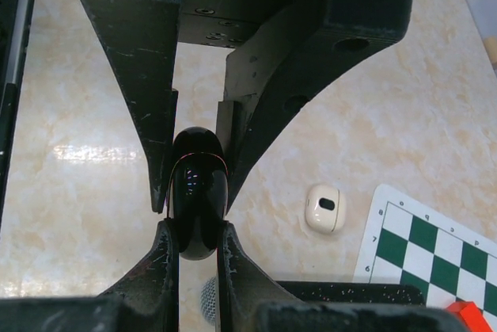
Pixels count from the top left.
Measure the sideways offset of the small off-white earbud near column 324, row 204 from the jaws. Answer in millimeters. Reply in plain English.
Laterally, the small off-white earbud near column 324, row 204 lies away from the gripper tips by 130 mm to the right.
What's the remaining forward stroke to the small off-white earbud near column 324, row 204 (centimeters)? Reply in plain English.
Along the gripper's pointing direction, the small off-white earbud near column 324, row 204 lies ahead of the fingertips by 14.7 cm.
